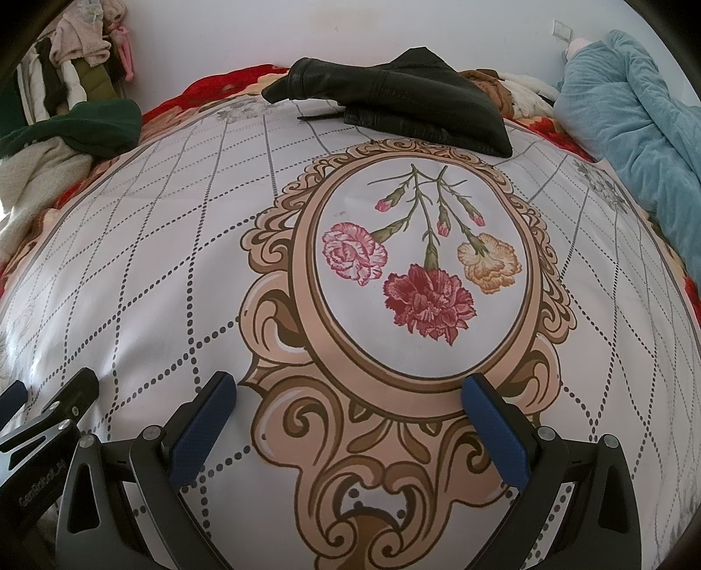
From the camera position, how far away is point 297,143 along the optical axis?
26.8cm

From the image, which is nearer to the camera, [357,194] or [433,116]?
[357,194]

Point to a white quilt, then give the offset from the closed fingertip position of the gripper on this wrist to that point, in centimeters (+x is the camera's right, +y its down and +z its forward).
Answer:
[154,263], offset (-13.6, -5.7, 2.2)

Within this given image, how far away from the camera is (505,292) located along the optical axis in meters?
0.154

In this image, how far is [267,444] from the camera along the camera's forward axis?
102 mm

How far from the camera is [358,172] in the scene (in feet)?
0.747

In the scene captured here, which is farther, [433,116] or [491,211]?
[433,116]

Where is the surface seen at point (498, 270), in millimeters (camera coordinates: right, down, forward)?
(98, -15, 164)

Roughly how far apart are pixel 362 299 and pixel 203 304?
90 mm

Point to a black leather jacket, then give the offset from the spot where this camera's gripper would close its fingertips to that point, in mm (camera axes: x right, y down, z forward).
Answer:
(394, 101), offset (56, -288, 164)

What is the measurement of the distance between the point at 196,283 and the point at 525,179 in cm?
34.4

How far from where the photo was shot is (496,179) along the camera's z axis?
0.244 m

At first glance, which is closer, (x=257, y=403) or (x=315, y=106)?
(x=257, y=403)

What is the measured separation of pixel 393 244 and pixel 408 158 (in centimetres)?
13.5

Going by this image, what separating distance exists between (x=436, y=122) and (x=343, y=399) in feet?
1.130

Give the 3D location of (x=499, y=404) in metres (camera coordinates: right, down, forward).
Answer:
(0.055, 0.041, 0.086)

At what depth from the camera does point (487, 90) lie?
52.8 centimetres

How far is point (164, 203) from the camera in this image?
0.637ft

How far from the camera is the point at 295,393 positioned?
4.56 inches

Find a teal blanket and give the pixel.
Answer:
(635, 132)
